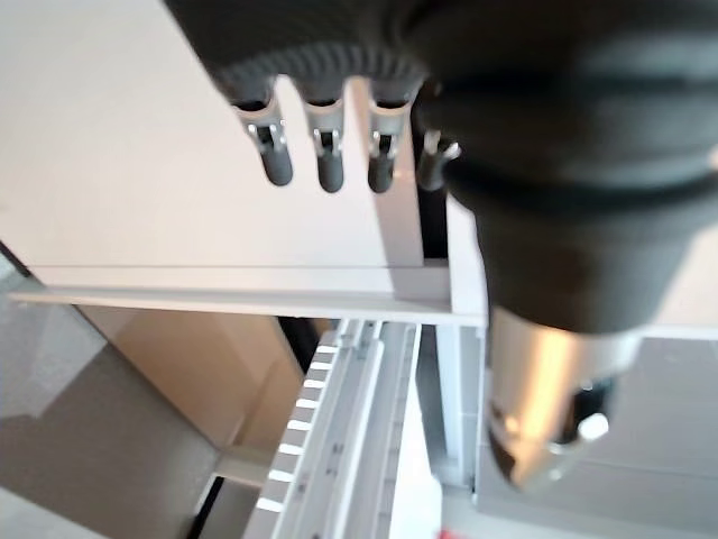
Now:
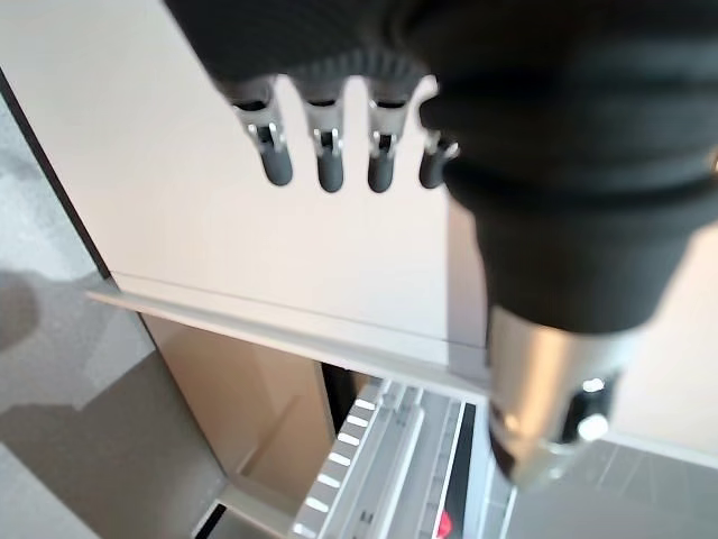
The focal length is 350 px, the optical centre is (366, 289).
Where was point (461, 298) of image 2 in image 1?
[391, 218]
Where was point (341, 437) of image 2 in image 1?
[307, 383]
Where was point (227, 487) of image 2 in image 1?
[221, 460]
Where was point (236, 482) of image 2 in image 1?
[229, 453]
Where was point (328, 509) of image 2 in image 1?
[300, 450]
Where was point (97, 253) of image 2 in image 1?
[8, 251]
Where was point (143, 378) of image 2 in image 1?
[100, 374]
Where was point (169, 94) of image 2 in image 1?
[24, 45]
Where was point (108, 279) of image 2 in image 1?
[30, 276]
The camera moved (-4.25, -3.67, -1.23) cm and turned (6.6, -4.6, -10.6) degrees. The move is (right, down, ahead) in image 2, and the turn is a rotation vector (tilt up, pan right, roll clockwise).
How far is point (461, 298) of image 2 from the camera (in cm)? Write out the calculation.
Same point in image 1: (391, 218)
Lens distortion: small
Corrected for the turn = (391, 218) rotated by (-6.6, 4.6, 10.6) degrees = (428, 267)
Parallax in x = 428 − 461 = -33 px
Pixels from centre = 428 − 366 = 62 px
Depth = (focal length × move right − pixels from centre × move ahead) ÷ parallax = (350 × (-4.25) − 62 × (-1.23)) ÷ (-33) = (-1487.5 − (-76.26)) ÷ (-33) = -1411.24 ÷ (-33) = 42.8 cm
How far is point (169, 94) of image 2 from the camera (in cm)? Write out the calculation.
Same point in image 1: (24, 45)
Lens distortion: too large to triangulate
Estimated depth ≈ 45.4 cm
